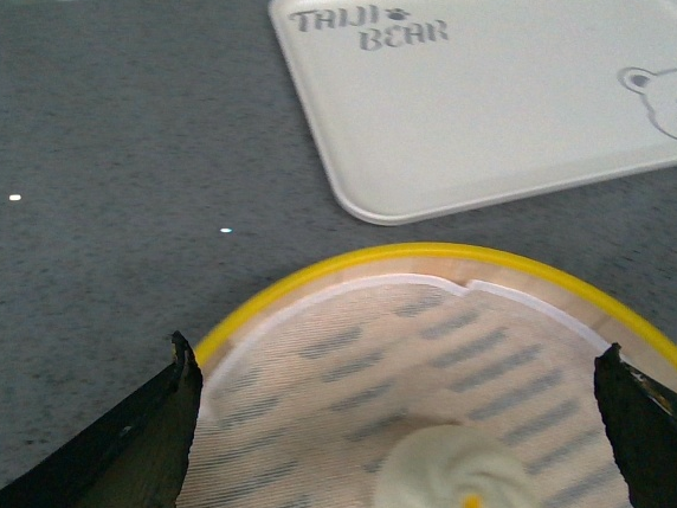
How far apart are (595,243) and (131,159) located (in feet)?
0.98

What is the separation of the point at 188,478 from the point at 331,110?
26.1cm

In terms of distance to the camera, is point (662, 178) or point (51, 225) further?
point (662, 178)

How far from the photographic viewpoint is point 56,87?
1.205 ft

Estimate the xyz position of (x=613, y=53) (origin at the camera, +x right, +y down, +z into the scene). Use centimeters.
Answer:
(23.7, -17.2, 40.4)

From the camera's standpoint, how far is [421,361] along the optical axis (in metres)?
0.21

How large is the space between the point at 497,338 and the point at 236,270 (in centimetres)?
14.3

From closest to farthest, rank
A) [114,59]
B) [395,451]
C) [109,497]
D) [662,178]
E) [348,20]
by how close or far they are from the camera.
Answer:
1. [109,497]
2. [395,451]
3. [662,178]
4. [114,59]
5. [348,20]

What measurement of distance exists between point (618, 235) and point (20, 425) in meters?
0.34

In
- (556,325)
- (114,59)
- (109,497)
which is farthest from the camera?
(114,59)

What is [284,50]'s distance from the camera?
0.38 metres

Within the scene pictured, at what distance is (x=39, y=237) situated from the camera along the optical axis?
281 millimetres

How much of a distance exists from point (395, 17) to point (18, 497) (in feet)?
1.48

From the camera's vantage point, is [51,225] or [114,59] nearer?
[51,225]

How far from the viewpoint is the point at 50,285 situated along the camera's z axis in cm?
26.2

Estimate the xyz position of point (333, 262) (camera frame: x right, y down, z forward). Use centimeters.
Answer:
(-0.2, 0.4, 19.7)

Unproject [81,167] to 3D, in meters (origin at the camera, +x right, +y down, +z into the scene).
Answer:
(-0.169, -0.057, 0.316)

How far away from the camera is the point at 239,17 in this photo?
16.91 inches

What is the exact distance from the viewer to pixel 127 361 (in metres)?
0.24

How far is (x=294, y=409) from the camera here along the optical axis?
7.72 inches

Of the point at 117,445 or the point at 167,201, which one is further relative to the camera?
the point at 167,201

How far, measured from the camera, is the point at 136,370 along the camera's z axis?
23.5cm

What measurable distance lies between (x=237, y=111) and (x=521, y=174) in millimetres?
204
